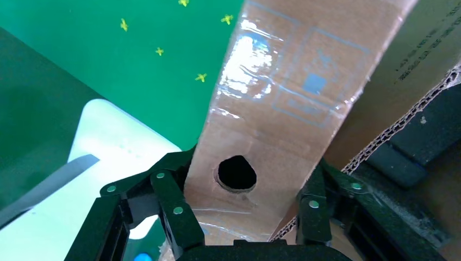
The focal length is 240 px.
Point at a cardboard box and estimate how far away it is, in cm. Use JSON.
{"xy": [307, 46], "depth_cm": 8.4}
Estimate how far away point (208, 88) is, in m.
0.38
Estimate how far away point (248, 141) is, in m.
0.10
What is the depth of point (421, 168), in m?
0.36
